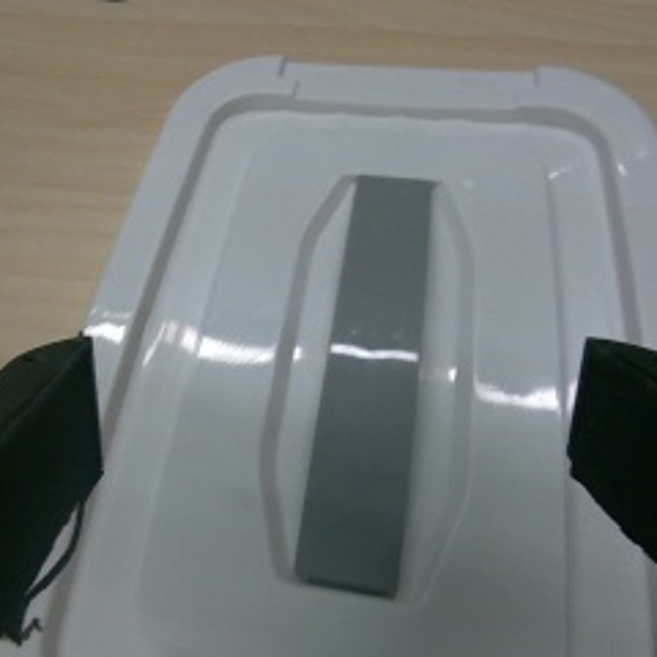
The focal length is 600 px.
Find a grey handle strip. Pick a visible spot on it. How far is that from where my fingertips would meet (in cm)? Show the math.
Where the fingertips would meet: at (328, 362), depth ≈ 11.2 cm
Grey handle strip: at (373, 373), depth ≈ 16.3 cm
Forward = object depth − fingertip depth = 16.3 − 11.2 = 5.1 cm
Right of the fingertips ≈ 1.6 cm
Down from the fingertips ≈ 0.6 cm
Distance = √(forward² + right² + down²) = √(5.1² + 1.6² + 0.6²) = 5.4 cm
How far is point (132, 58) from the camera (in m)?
0.25
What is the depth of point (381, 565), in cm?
14.0
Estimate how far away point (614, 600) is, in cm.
14.1
